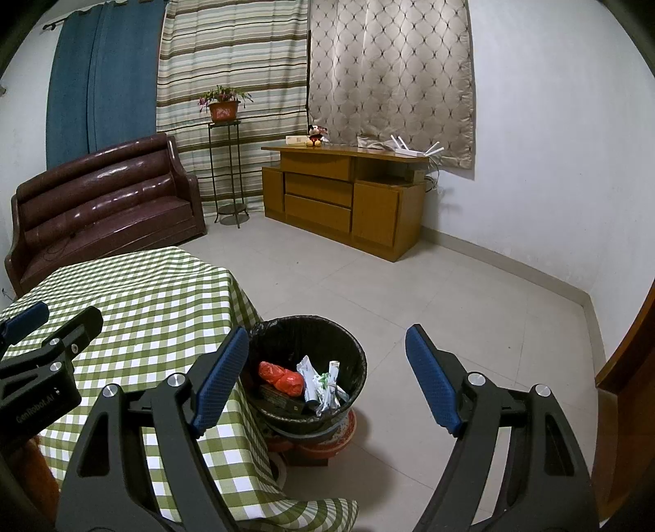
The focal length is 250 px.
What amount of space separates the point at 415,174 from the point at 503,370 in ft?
4.325

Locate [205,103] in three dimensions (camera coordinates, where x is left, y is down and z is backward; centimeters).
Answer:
(105.1, -137.3, -165.3)

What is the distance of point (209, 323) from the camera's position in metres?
0.306

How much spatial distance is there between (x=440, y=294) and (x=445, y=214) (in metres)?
0.729

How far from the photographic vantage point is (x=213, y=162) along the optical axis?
2.041 m

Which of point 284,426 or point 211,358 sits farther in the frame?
point 284,426

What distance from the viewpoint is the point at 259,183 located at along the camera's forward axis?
2330 millimetres

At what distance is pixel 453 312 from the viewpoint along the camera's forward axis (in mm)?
1199

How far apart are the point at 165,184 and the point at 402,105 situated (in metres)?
2.121

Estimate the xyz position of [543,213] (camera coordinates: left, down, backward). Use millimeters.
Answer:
(-1464, -348, -1231)

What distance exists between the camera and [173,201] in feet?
5.884

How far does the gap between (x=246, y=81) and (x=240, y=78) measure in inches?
2.67

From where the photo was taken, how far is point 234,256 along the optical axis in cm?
168.3

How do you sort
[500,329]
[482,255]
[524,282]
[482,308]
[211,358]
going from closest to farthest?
[211,358] → [500,329] → [482,308] → [524,282] → [482,255]

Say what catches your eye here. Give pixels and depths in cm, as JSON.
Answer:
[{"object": "black-lined trash bin", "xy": [356, 348], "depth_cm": 44.0}, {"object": "orange-red wrapper", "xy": [283, 379], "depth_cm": 40.9}]

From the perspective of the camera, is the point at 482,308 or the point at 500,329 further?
the point at 482,308

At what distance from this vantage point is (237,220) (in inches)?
84.85

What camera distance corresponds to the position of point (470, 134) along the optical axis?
1.362 m
